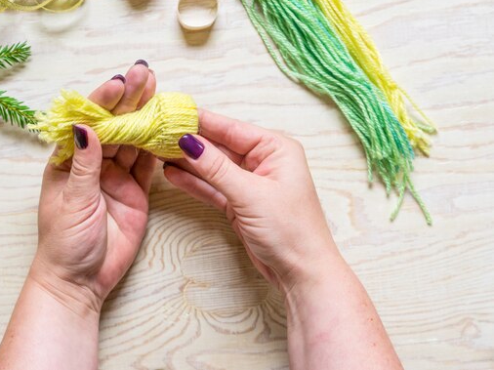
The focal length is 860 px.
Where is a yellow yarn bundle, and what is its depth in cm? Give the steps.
Position in the image: (121, 128)
Opposite edges: (29, 126), (197, 122)
Size in the image = √((197 − 29)² + (126 − 122)²) = 168 px
Real size ≈ 10.9 cm
Depth = focal length × real size ÷ size in the image = 860 × 10.9 ÷ 168 = 55.8 cm
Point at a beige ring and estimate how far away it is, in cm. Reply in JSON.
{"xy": [201, 4], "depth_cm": 63.0}
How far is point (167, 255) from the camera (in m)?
0.62
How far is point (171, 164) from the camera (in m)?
0.60
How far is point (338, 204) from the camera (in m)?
0.62
